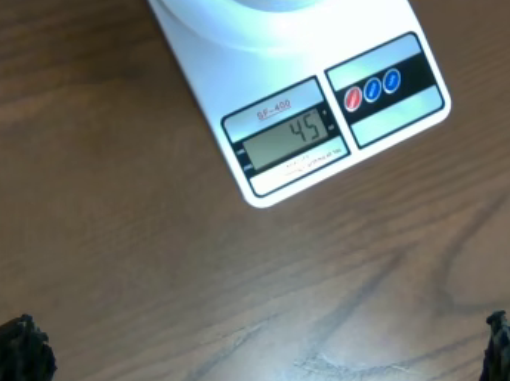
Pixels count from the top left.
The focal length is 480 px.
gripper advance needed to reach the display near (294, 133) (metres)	0.215
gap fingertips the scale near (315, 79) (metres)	0.233
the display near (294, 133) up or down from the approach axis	down
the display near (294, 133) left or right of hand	right
